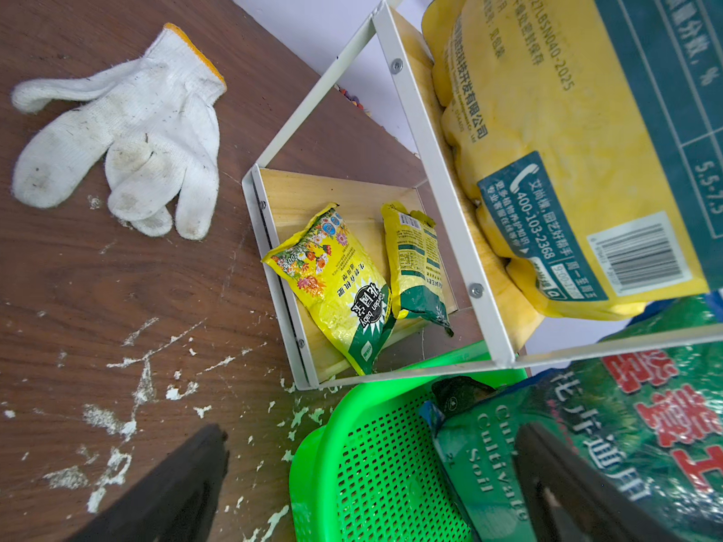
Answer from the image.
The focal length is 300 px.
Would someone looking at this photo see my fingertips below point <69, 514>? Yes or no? No.
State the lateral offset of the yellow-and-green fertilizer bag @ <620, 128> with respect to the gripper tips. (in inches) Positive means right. +3.7
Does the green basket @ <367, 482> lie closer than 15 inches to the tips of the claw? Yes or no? Yes.
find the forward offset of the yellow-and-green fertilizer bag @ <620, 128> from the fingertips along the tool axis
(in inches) 2.4
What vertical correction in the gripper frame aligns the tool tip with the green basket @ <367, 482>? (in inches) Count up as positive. -8.8
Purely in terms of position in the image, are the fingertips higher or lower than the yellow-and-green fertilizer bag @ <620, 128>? Lower.
